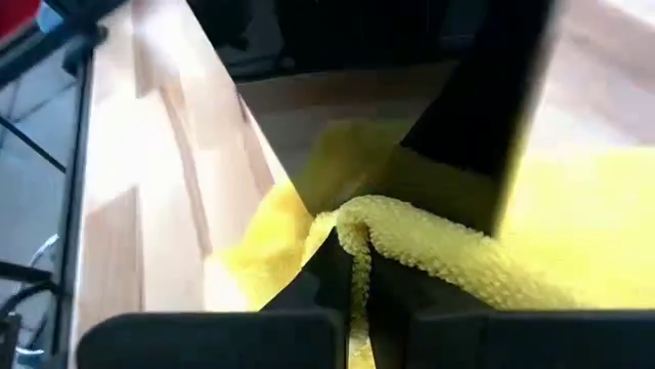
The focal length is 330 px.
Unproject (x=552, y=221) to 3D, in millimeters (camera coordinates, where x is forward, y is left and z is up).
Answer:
(120, -83, -13)

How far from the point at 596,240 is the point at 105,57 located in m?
0.415

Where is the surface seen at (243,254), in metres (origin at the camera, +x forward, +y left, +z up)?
(0.149, 0.037, -0.031)

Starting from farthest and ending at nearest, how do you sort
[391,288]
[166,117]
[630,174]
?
1. [166,117]
2. [630,174]
3. [391,288]

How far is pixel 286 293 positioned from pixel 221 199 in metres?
0.131

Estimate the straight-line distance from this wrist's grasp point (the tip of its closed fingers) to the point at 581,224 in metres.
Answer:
0.080

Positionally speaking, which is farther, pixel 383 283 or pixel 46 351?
pixel 46 351

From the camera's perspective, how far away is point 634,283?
0.102 metres

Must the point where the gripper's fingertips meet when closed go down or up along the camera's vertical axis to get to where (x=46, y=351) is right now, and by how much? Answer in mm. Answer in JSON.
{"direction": "down", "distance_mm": 72}

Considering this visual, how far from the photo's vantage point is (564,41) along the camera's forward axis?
153mm

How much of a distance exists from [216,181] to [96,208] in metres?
0.101

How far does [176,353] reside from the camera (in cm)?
3.5

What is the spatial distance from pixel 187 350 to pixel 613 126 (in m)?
0.162

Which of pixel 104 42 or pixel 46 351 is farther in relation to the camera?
pixel 104 42

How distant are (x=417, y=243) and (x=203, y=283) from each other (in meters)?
0.122

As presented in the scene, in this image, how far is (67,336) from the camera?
0.596 ft

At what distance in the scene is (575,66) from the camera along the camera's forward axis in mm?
145

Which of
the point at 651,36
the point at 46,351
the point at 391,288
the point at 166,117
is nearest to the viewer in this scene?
the point at 391,288

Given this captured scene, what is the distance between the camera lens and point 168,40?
0.301 metres

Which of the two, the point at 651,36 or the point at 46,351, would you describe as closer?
the point at 651,36

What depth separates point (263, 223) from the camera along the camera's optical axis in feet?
0.495

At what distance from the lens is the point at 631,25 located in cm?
14.4

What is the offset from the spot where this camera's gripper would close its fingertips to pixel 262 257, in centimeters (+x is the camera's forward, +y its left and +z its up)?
(3.2, 3.7, -1.2)

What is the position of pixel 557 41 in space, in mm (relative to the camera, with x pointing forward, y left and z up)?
(154, -109, 68)

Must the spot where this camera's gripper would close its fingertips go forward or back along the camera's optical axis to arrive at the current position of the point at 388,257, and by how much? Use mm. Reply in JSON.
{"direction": "back", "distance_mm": 30}

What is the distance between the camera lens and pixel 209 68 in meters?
0.252

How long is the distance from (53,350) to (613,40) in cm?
31.8
